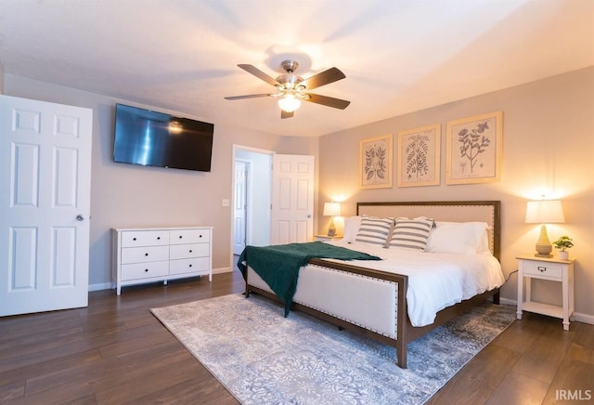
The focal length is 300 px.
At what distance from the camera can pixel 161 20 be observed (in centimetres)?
229

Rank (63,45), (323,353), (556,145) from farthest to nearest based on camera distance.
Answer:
(556,145) > (63,45) > (323,353)

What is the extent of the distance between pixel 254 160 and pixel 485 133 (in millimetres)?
4608

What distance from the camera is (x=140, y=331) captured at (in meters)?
2.61

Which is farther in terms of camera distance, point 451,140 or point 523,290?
point 451,140

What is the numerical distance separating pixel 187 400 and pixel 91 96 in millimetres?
3870

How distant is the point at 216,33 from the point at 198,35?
0.55ft

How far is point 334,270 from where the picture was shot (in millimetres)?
2568

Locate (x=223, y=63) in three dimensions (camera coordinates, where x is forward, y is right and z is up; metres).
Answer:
(2.94, -0.74, 1.38)

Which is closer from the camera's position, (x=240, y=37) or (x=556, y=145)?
(x=240, y=37)

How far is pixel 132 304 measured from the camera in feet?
10.9

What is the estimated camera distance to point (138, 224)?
419 centimetres

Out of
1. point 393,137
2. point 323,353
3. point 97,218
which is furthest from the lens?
point 393,137

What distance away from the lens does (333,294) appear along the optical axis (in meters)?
2.54

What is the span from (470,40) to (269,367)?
119 inches

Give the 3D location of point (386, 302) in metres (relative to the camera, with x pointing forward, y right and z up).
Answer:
(2.12, 0.64, -0.72)

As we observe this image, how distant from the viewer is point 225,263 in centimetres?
506

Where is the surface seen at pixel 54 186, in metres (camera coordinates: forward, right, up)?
(3.07, -2.53, 0.17)

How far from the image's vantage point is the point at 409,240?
144 inches

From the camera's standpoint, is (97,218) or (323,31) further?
(97,218)

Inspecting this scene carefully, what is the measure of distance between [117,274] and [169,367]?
2.20 meters

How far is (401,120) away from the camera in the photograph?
453cm

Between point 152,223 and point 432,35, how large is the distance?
4084mm
